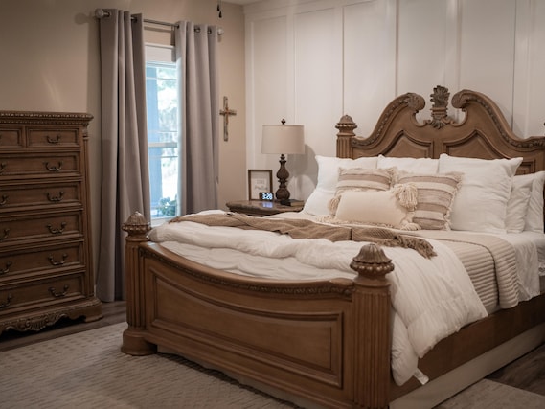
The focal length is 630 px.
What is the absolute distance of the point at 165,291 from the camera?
352cm

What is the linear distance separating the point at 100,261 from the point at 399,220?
2383 millimetres

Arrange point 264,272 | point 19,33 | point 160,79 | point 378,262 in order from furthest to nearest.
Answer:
1. point 160,79
2. point 19,33
3. point 264,272
4. point 378,262

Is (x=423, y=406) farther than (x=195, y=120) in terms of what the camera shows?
No

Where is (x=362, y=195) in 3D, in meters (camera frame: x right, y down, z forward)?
(0.56, -0.05, 3.86)

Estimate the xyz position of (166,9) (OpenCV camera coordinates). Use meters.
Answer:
(-0.88, -1.62, 5.21)

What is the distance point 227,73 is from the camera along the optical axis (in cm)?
575

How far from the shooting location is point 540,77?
3.92m

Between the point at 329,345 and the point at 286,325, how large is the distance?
252mm

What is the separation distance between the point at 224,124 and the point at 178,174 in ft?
2.32

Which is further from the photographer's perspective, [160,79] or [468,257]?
[160,79]

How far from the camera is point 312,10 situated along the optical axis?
5.26 m

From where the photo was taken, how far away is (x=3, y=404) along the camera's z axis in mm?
3004

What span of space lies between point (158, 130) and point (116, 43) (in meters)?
0.84

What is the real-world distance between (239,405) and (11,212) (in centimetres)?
203

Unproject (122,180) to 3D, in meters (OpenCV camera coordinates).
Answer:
(-1.15, -0.18, 4.82)

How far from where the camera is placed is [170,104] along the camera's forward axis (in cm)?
537

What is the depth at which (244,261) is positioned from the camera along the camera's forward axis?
10.1 feet

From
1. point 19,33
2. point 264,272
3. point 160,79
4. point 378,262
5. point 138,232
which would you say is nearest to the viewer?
point 378,262

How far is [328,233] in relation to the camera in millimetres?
3231

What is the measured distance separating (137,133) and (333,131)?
62.8 inches

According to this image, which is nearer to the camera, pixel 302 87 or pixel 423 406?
pixel 423 406

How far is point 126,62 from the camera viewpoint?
15.9 ft
